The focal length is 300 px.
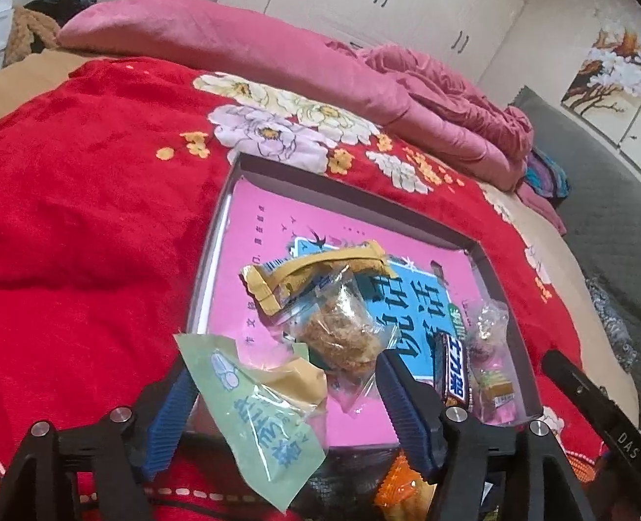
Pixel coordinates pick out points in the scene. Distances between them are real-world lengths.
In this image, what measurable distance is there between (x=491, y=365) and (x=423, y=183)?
297mm

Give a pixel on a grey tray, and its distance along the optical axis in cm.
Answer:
[347, 187], 29.1 cm

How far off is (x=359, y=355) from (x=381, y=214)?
181 millimetres

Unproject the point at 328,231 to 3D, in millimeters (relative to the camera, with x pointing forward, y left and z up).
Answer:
(273, -8, 26)

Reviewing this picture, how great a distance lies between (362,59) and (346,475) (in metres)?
1.116

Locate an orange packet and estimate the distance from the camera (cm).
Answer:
(402, 492), 9.9 cm

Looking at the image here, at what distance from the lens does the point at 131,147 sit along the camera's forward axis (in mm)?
228

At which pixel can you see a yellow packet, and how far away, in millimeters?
[323, 263], 200 millimeters

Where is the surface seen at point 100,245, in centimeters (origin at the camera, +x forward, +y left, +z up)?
(15.5, 13.8, 1.1)

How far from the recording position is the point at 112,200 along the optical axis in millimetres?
182

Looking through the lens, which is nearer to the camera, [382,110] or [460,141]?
[382,110]

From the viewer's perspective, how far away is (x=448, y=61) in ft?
7.053

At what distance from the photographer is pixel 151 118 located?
0.270 meters

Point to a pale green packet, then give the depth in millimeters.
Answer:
(259,419), 104 millimeters

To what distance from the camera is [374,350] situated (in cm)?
17.8

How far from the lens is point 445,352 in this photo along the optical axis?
21.6cm

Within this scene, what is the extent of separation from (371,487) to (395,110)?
0.658 meters

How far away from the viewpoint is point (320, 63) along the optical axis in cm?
52.3

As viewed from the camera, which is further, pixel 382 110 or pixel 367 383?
pixel 382 110

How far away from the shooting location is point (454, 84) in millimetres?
799

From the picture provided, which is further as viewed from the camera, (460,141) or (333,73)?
(460,141)
